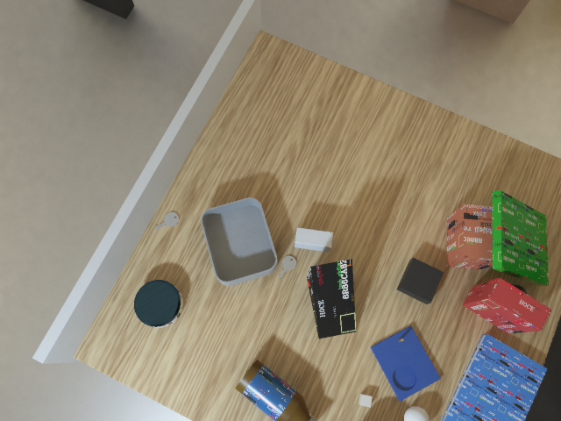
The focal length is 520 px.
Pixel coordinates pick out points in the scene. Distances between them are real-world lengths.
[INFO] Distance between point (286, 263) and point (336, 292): 13.1 centimeters
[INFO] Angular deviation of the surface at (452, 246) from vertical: 0°
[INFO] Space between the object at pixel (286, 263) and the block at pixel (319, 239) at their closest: 1.9 centimeters
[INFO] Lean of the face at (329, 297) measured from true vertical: 41°
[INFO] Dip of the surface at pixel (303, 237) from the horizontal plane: 0°
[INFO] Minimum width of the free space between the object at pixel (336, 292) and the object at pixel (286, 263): 3.0 centimeters
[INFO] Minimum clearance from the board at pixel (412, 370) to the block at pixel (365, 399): 4.1 centimeters
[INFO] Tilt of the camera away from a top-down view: 15°
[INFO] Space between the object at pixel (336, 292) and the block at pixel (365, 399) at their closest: 10.7 centimeters
